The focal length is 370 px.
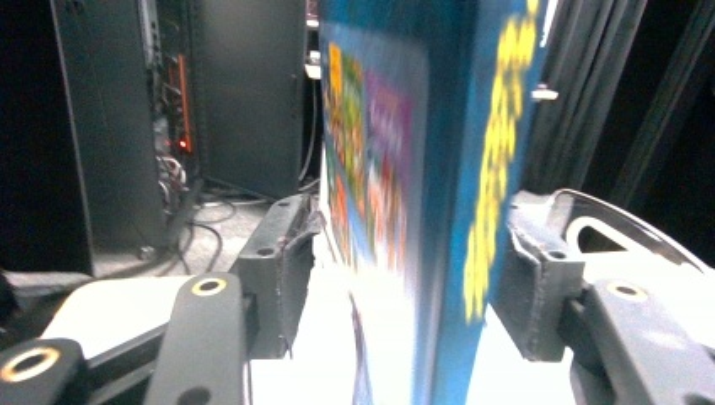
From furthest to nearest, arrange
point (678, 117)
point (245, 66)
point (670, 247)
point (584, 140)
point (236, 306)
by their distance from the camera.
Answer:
point (584, 140) > point (245, 66) > point (678, 117) > point (670, 247) > point (236, 306)

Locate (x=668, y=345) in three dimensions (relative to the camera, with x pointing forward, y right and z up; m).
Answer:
(0.056, 0.048, -0.022)

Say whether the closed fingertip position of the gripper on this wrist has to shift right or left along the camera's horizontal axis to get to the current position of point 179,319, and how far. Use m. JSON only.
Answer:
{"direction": "left", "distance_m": 0.040}

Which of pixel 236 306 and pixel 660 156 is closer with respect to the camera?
pixel 236 306

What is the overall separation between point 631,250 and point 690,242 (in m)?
1.42

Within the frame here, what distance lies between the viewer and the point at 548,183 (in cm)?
249.8

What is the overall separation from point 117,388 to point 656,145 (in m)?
1.60

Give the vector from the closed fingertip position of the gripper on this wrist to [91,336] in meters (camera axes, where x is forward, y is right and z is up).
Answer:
(0.212, -0.249, -0.112)

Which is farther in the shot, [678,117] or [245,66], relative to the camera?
[245,66]

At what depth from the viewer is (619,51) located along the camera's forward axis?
213.1 centimetres

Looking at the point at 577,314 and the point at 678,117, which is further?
the point at 678,117

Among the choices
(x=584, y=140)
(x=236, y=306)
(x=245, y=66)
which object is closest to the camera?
(x=236, y=306)

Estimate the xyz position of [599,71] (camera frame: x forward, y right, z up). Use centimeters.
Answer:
(218.5, 145.0, 79.2)

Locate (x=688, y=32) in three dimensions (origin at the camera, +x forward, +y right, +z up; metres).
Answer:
(1.139, 1.032, 0.532)

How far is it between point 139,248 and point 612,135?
180.1cm

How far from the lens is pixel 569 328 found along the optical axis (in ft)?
0.24

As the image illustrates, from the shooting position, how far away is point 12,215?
40.32 inches

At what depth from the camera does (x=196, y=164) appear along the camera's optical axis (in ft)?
6.03

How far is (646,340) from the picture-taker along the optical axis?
0.06 m

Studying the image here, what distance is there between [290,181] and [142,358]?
1615mm

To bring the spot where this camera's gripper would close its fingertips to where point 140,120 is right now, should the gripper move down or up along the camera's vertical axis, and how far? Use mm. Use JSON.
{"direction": "up", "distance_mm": 282}

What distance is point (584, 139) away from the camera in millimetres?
2396

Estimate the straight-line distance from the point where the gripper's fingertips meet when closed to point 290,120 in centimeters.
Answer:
147.9

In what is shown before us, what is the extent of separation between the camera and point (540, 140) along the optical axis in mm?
2342

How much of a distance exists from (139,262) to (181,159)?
53.0 cm

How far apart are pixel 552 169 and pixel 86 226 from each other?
8.311 feet

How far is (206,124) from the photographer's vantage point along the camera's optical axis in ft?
5.82
